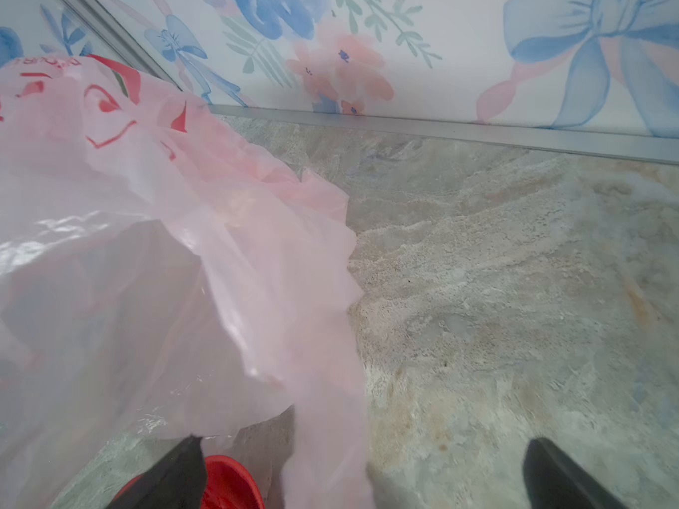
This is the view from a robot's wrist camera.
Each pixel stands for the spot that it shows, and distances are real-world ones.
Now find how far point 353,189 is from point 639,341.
Best guess: 10.3 in.
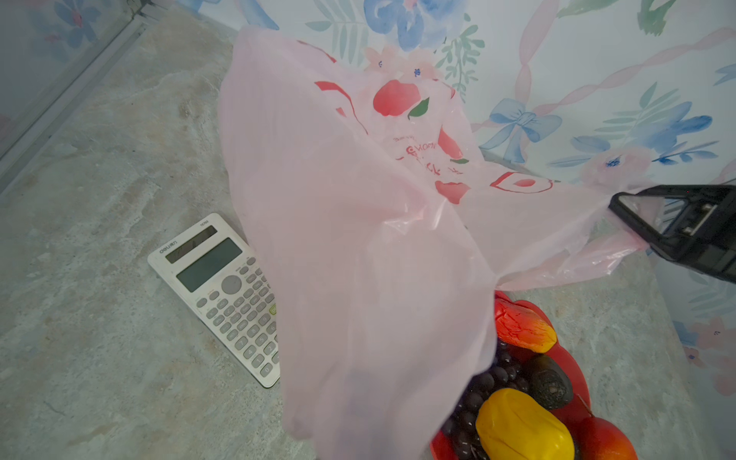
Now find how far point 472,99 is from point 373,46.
Best guess: 8.2 in.
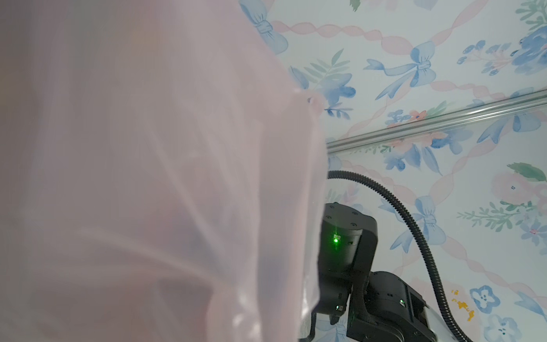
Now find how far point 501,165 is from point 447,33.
Best guess: 16.1 in.
